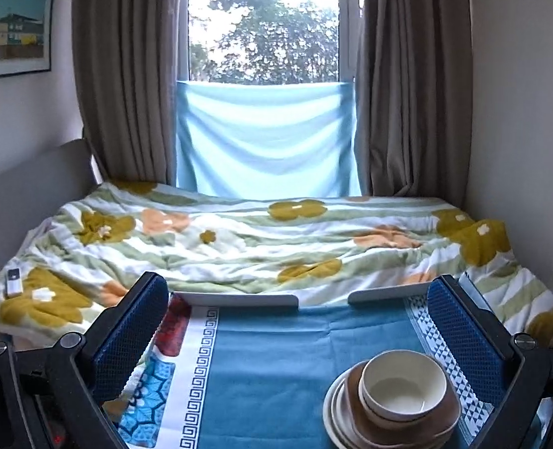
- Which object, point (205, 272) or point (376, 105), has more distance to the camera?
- Point (376, 105)
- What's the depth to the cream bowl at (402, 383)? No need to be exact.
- Around 0.4 meters
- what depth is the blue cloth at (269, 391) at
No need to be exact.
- Around 0.5 meters
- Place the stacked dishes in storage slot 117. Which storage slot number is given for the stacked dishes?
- Slot 117
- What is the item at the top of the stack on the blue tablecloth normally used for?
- Holding food
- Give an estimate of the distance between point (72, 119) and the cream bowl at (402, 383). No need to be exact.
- Around 1.8 meters
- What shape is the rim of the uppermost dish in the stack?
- The rim is round.
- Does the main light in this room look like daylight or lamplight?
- Daylight
